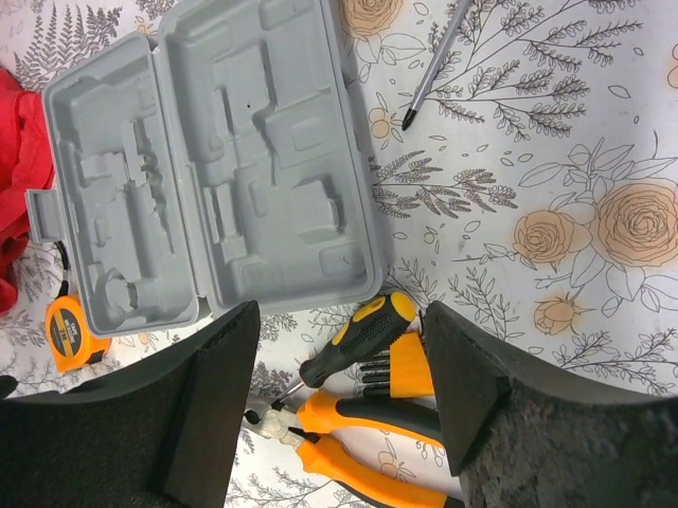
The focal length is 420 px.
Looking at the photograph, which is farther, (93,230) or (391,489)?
(93,230)

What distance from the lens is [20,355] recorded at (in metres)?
0.40

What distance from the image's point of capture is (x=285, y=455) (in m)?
0.28

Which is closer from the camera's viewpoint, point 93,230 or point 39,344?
point 93,230

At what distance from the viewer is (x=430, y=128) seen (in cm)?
22.2

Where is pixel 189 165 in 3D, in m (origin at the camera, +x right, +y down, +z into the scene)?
(-0.099, -0.060, 0.267)

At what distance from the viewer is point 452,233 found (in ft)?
0.73

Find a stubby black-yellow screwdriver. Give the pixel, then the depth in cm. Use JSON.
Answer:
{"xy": [355, 339], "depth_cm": 22.4}

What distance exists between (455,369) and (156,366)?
73 mm

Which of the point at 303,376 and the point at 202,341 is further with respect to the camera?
the point at 303,376

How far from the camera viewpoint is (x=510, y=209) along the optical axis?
0.685 ft

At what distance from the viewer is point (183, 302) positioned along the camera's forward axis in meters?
0.30

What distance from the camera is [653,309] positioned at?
18.7cm

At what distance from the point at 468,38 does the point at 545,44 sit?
0.120ft

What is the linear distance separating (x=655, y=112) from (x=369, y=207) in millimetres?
135

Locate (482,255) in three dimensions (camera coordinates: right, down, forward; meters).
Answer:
(0.073, -0.002, 0.216)

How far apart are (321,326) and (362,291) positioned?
0.05 m

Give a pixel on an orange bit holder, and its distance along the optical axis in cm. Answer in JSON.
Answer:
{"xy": [408, 365], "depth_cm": 23.1}

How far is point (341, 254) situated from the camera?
246 millimetres
